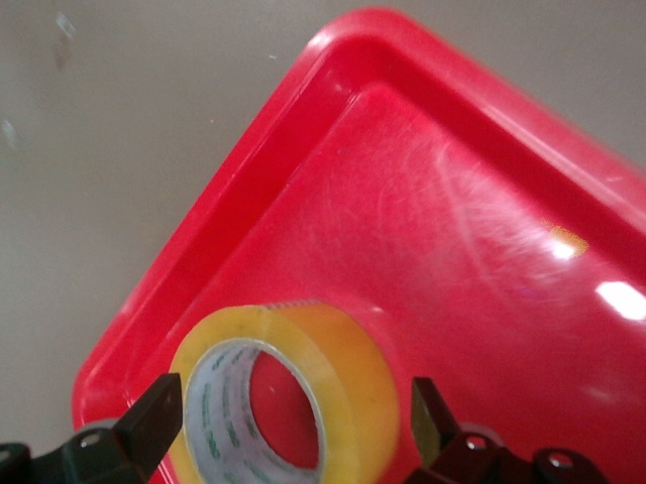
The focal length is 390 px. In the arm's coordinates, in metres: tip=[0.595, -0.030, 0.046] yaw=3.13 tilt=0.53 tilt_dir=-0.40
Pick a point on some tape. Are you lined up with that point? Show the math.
Tape: pixel (341, 372)
Where the gripper would land: (303, 383)
Offset right in the picture ≈ 0.012 m
Offset up in the picture ≈ 0.004 m
Picture right, in the arm's axes = (cos(yaw), sin(yaw)) = (cos(3.13), sin(3.13)) = (-1.000, 0.012)
Picture up, in the arm's axes = (-sin(yaw), cos(yaw)) = (-0.012, -1.000)
Move = offset right * picture right + offset up * picture up = 0.012 * (-1.000, 0.012) + 0.004 * (-0.012, -1.000) = (-0.012, -0.004) m
Goal = tip + move = (0.595, -0.030) + (-0.012, -0.004) = (0.583, -0.034) m
Length of the move = sqrt((-0.012)^2 + (-0.004)^2) = 0.013 m
Lined up (within 0.02 m)? 0.013 < 0.02, so yes
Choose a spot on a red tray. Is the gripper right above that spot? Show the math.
Red tray: pixel (398, 189)
Where the gripper would land: (303, 383)
Offset right in the picture ≈ 0.029 m
Offset up in the picture ≈ 0.090 m
Picture right, in the arm's axes = (cos(yaw), sin(yaw)) = (cos(3.13), sin(3.13)) = (-1.000, 0.012)
Picture up, in the arm's axes = (-sin(yaw), cos(yaw)) = (-0.012, -1.000)
Move = offset right * picture right + offset up * picture up = 0.029 * (-1.000, 0.012) + 0.090 * (-0.012, -1.000) = (-0.030, -0.090) m
Goal = tip + move = (0.595, -0.030) + (-0.030, -0.090) = (0.565, -0.120) m
Length of the move = sqrt((-0.030)^2 + (-0.090)^2) = 0.095 m
Lined up (within 0.02 m)? 0.095 >= 0.02, so no
